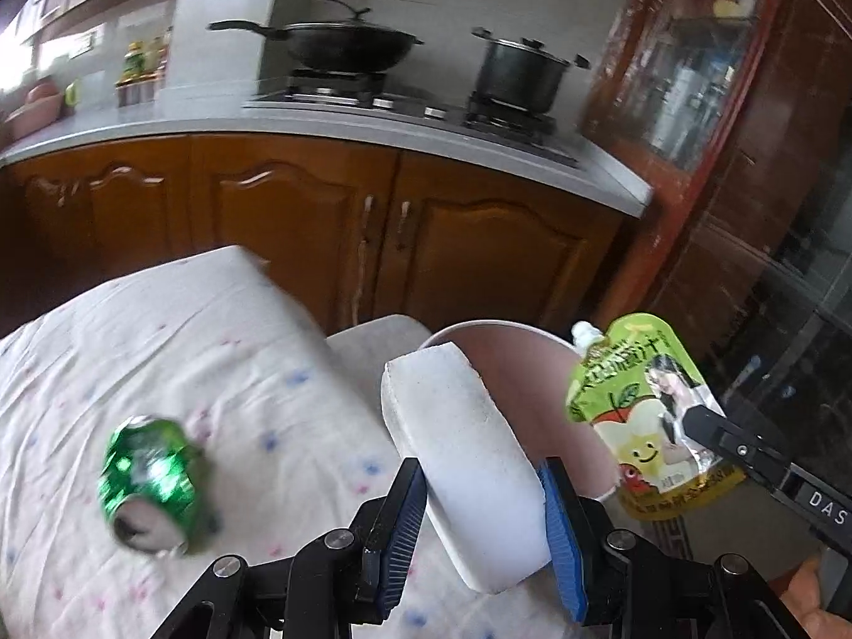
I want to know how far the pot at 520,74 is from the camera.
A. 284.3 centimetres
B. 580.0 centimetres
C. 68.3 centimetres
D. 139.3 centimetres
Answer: C.
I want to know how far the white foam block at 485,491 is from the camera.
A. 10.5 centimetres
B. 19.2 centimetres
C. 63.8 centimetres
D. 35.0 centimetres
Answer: A.
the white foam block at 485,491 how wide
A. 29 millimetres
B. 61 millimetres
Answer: A.
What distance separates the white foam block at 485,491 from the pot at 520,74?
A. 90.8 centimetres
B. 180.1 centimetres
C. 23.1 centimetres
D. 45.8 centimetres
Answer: A.
